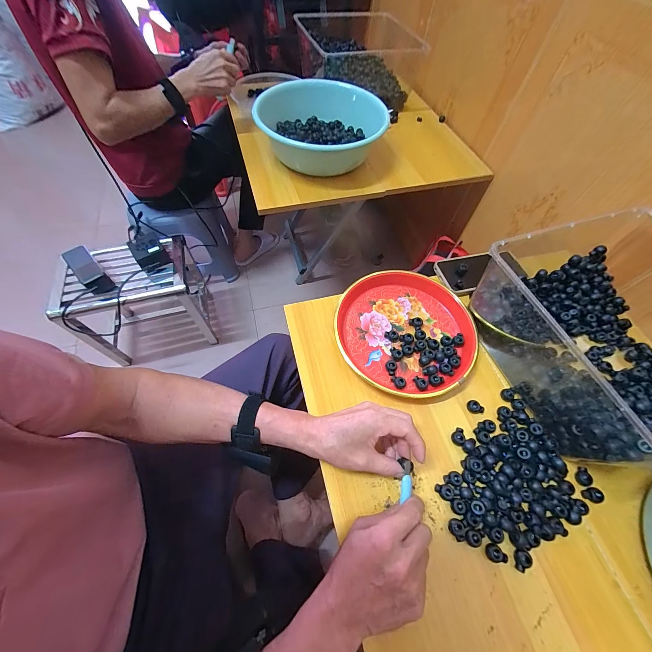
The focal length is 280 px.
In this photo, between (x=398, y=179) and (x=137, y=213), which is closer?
(x=398, y=179)

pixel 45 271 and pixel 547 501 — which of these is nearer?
pixel 547 501

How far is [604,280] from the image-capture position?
18.22 inches

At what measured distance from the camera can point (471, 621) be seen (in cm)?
29.9

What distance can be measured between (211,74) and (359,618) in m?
0.880

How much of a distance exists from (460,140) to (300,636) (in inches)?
37.89

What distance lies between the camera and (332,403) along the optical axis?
408mm

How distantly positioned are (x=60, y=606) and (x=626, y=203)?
0.831m

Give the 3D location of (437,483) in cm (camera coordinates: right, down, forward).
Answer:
(14.0, 19.9, 35.7)

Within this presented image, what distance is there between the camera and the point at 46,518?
0.222 m

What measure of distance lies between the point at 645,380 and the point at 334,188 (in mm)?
636

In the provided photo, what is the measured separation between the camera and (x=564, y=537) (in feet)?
1.086

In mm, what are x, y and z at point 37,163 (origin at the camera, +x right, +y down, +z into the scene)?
(-1265, -715, 1240)

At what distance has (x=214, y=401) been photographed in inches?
13.44

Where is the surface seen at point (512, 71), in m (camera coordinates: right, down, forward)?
(0.370, -0.505, 0.560)

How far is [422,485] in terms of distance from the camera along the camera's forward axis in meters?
0.361

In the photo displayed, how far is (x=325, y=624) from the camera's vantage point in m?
0.268

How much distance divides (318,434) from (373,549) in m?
0.120

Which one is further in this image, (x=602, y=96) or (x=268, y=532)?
(x=268, y=532)

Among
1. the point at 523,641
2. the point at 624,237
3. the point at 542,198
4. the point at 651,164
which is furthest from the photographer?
the point at 542,198

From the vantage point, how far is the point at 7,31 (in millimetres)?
896

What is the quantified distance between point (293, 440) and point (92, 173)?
1652mm

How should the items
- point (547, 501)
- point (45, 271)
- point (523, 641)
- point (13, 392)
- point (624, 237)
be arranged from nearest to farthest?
point (13, 392) < point (523, 641) < point (547, 501) < point (624, 237) < point (45, 271)
